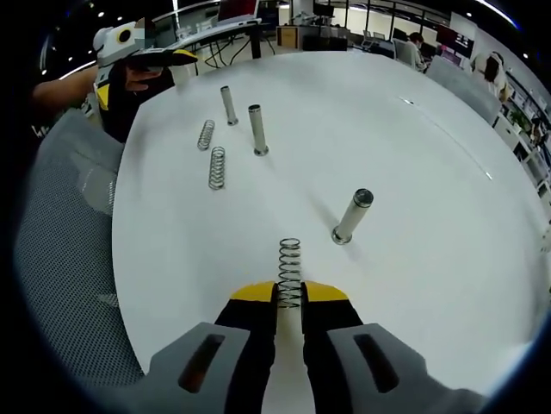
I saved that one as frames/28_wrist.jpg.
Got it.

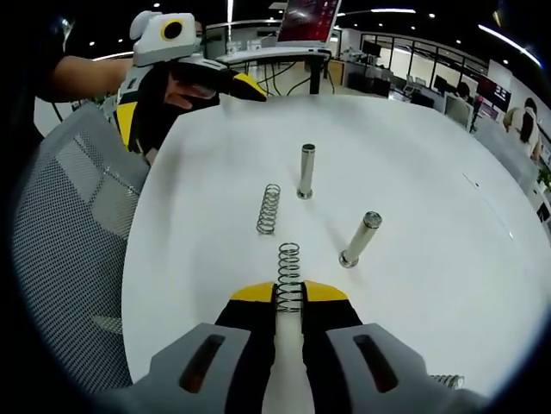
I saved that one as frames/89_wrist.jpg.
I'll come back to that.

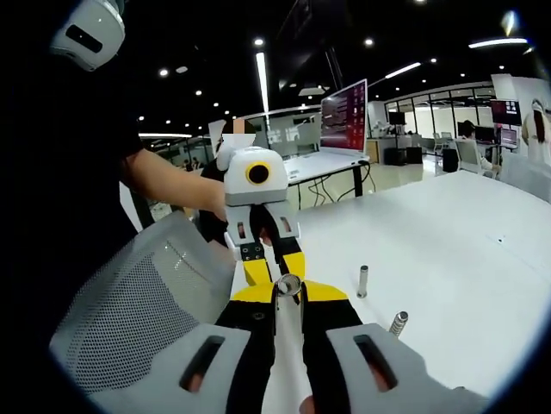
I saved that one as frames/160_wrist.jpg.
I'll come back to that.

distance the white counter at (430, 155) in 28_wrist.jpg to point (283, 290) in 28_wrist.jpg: 0.258 m
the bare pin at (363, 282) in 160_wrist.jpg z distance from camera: 0.222 m
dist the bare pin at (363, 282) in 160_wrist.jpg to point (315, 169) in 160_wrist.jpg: 0.349 m
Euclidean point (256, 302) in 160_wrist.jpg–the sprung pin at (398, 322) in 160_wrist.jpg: 0.160 m
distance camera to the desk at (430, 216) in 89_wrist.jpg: 0.168 m
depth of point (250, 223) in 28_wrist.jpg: 0.150 m
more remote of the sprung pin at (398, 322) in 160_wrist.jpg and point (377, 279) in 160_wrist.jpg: Point (377, 279) in 160_wrist.jpg
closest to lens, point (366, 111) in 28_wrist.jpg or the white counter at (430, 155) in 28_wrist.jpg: The white counter at (430, 155) in 28_wrist.jpg
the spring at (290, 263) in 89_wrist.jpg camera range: 0.141 m
